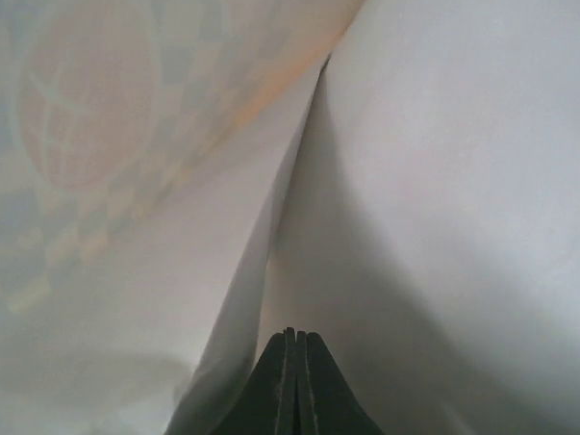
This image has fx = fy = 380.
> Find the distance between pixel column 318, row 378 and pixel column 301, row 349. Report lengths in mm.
around 13 mm
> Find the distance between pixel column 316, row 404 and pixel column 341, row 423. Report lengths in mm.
around 6 mm
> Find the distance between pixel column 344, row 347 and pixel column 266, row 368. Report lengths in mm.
around 139 mm
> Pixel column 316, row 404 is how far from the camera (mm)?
around 58 mm
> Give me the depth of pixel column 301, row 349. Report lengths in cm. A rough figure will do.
around 8 cm
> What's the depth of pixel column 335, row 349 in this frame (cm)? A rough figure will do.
around 20 cm
